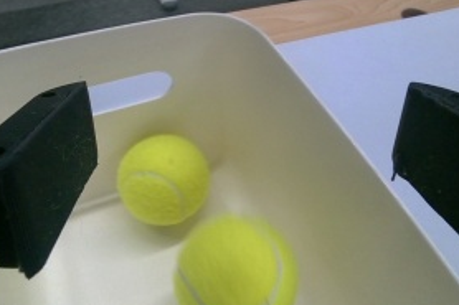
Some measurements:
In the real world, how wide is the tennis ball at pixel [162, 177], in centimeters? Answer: 6.3
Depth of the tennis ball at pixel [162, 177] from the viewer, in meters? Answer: 0.236
